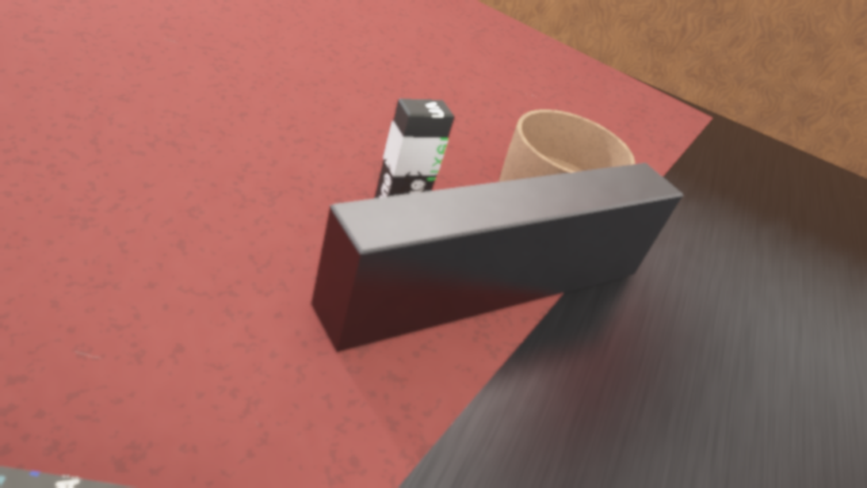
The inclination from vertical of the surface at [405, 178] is 0°.
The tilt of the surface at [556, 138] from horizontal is 88°.
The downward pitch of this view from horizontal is 38°.
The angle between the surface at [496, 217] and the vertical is 90°.
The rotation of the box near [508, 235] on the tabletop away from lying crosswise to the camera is 30°.
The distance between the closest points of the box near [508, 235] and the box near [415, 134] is 3.3 centimeters.
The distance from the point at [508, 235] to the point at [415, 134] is 6.0 centimeters.
